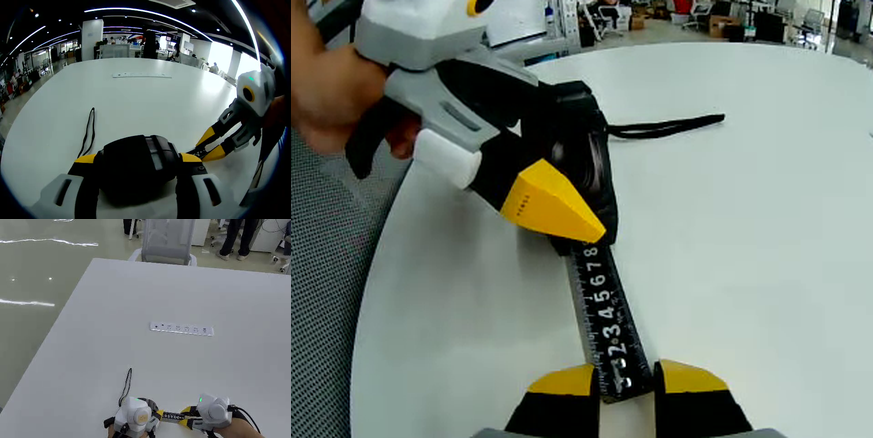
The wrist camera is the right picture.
### Going by depth from the camera, is pixel (525, 80) the nearer one relative to the case at pixel (582, 157)?
no

### For my depth test, please say which of pixel (633, 414) and pixel (811, 178) is the farther object. Tell me briefly.
Probably pixel (811, 178).

### Who's farther from the camera here, pixel (589, 237) or pixel (641, 195)? Tell me briefly.
pixel (641, 195)

### Can you tell how far pixel (659, 19) is from the camera, in cm? A rough figure will do. Tell me briefly.
Estimated at 426 cm.

